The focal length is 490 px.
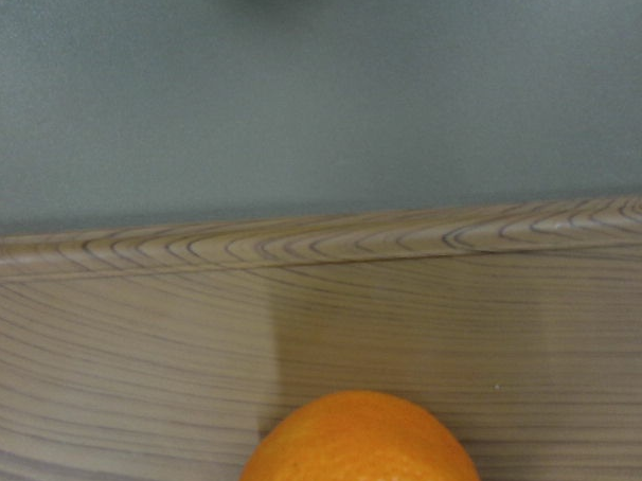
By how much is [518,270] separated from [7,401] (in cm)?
17.2

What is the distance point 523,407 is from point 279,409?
0.079m

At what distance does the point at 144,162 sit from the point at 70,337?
0.063 m

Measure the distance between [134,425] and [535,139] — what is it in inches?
6.43

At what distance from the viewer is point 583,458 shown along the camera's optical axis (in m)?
0.159

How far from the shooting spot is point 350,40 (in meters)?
0.165

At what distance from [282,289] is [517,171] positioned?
8.8 centimetres

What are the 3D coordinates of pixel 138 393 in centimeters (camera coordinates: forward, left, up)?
(16.1, 6.0, -5.0)

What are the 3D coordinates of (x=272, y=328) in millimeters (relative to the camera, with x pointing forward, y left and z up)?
(159, 16, -29)

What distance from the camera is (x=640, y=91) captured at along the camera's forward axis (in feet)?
0.536

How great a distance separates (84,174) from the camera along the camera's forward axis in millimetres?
169

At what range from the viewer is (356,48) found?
0.165m

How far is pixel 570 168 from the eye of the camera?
165 millimetres

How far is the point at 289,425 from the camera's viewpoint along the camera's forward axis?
13.6 cm

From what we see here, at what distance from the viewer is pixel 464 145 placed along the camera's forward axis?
165 millimetres

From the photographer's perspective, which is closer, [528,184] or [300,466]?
[300,466]

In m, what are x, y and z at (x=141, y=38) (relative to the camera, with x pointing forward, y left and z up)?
(0.167, 0.061, 0.068)

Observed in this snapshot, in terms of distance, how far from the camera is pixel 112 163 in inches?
6.63

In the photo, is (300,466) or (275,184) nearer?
(300,466)
